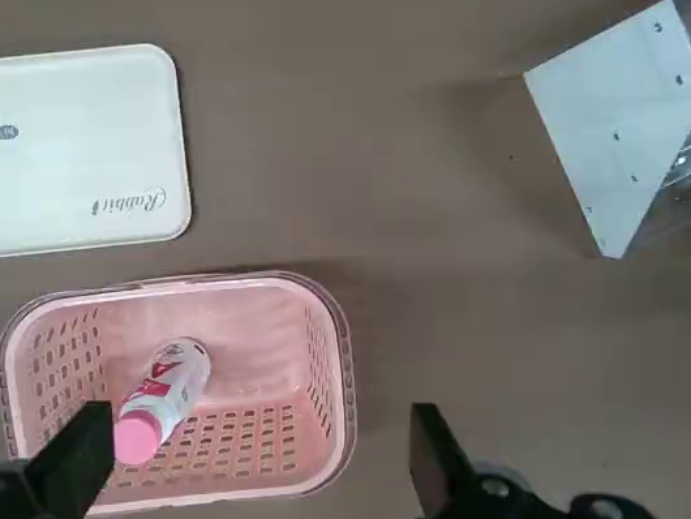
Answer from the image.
Input: Estimate the vertical offset, in the end effector's frame, from the end-effector axis to the pink basket at pixel x=270, y=428. Measure in centimetres.
Output: Down 19 cm.
